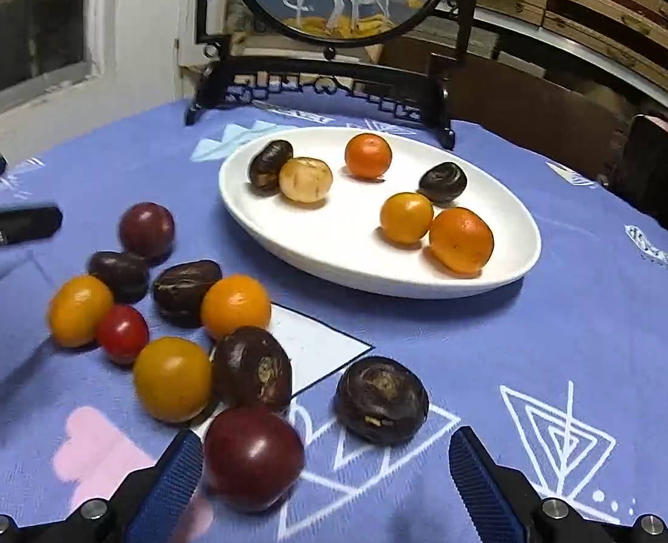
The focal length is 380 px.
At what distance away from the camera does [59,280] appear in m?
0.208

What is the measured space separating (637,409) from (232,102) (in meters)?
0.627

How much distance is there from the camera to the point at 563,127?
0.960 metres

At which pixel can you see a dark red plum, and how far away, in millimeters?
(253, 457), 110 millimeters

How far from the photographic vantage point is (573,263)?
1.007 feet

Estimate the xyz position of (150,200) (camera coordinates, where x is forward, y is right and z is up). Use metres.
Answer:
(0.299, -0.159, 0.068)

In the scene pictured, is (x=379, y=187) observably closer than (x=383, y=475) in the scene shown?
No

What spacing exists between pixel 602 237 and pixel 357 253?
1.053 feet

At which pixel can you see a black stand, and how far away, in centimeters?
[326,82], 53.1 centimeters

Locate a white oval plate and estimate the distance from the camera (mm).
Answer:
(386,283), 193 mm

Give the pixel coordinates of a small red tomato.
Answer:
(121, 333)

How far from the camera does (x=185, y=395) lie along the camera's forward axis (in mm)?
134

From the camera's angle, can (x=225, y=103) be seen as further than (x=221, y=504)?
Yes

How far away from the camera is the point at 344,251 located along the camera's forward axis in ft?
0.835

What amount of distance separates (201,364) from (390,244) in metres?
0.167

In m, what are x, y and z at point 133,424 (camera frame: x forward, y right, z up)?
(0.141, -0.091, -0.066)

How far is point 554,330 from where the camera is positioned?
0.228m

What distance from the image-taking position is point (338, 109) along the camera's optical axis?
0.562 meters

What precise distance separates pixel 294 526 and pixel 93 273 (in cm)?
17.3

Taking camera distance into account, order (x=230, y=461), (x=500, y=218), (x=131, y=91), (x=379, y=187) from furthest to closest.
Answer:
(x=131, y=91) → (x=379, y=187) → (x=500, y=218) → (x=230, y=461)

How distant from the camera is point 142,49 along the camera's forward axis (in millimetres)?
1107
